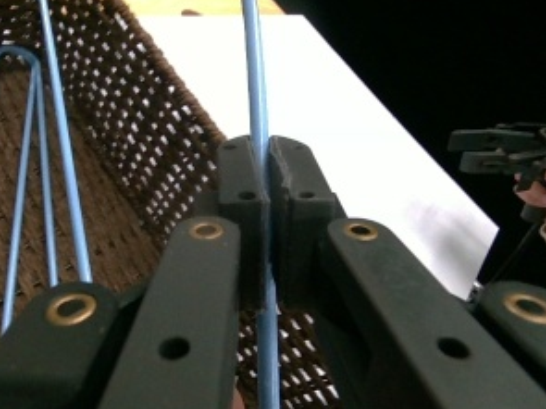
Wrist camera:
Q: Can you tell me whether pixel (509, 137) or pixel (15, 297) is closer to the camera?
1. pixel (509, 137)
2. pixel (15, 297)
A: 2
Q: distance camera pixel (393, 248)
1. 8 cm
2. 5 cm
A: 1
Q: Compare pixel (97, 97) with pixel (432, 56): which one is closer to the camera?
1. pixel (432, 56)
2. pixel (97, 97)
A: 2
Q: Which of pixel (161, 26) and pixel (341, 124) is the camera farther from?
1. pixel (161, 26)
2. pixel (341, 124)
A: 2
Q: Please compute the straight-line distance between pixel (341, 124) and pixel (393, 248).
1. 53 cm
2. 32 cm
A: 1
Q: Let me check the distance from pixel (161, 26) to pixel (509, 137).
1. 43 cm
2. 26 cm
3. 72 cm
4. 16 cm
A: 1
